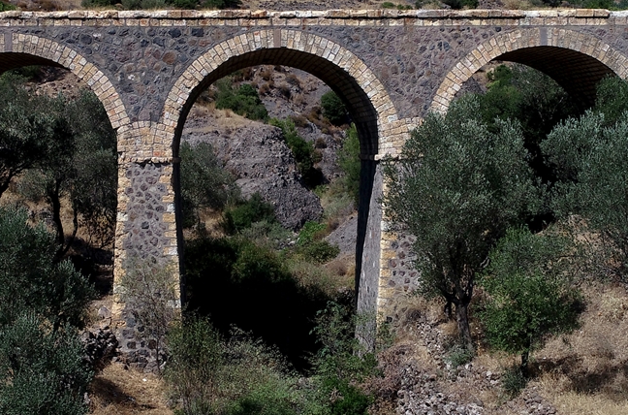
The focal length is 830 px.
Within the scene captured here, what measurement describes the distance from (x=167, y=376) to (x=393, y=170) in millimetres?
5131

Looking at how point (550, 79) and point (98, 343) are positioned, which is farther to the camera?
point (550, 79)

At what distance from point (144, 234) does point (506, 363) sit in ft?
21.6

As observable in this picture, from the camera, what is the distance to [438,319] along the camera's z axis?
14.7m

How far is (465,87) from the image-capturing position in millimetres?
33315

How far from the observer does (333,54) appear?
1546 cm

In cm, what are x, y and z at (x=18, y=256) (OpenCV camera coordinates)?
(-382, 63, 1071)

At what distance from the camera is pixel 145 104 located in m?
15.1

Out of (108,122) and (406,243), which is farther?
(108,122)

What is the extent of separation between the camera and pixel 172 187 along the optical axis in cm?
1503

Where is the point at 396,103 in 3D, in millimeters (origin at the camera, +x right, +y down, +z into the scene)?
(1548, -1955, 15584)

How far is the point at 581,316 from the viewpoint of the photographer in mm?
13634

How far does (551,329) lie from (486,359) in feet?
4.41

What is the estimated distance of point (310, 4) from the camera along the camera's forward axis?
121 ft

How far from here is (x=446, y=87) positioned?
15666mm

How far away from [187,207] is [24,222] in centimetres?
1291

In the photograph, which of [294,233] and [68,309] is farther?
[294,233]

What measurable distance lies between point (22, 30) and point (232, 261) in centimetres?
871

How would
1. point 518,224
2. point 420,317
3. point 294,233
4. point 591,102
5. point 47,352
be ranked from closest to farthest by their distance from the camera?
point 47,352 → point 518,224 → point 420,317 → point 591,102 → point 294,233

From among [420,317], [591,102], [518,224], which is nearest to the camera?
[518,224]

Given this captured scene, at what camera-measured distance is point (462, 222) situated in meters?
12.3

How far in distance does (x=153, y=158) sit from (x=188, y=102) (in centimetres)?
125

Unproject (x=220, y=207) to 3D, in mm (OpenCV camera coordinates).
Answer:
(-3031, 8, 26906)
